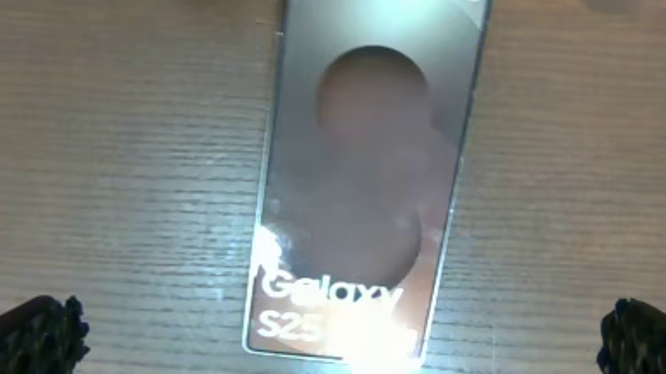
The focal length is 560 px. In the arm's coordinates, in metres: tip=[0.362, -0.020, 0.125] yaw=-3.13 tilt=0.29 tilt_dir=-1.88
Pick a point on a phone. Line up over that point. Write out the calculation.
Phone: at (385, 24)
Going straight down, the gripper lands at: (310, 163)
Offset right in the picture ≈ 0.028 m
Offset up in the picture ≈ 0.054 m
Picture right, in the arm's axes = (cos(yaw), sin(yaw)) = (cos(-3.13), sin(-3.13)) = (-1.000, -0.012)
Picture up, in the arm's axes = (-sin(yaw), cos(yaw)) = (0.012, -1.000)
Move = offset right · picture right + offset up · picture up = 0.028 · (-1.000, -0.012) + 0.054 · (0.012, -1.000) = (-0.027, -0.054) m
New position = tip + move = (0.362, -0.020) + (-0.027, -0.054) = (0.335, -0.074) m
Distance to move = √((-0.027)² + (-0.054)²) = 0.060 m
Lined up to begin with (within 0.02 m)? 0.060 ≥ 0.02, so no
